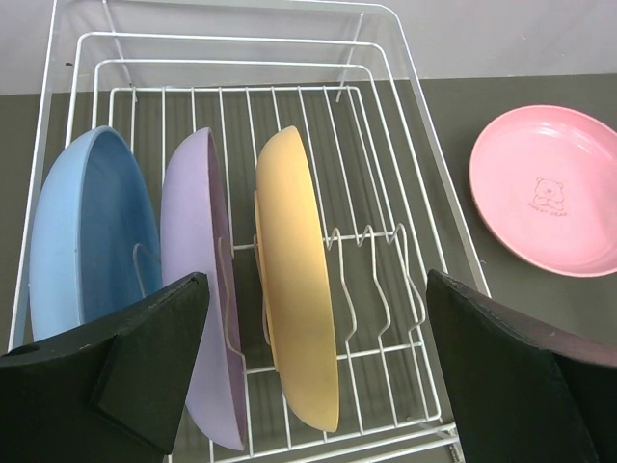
<question>Looking down the gripper's axis, how far ahead of the tips is the dish rack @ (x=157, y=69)?</question>
<answer>307 millimetres</answer>
<question>how far left or right do the fingers have to go to be in line with the lilac plate @ (x=196, y=245)</question>
<answer>left: 51 millimetres</answer>
<question>What is the lateral distance, with direction, from the gripper tips to the blue plate @ (x=75, y=227)?</question>
<answer>left: 99 millimetres</answer>
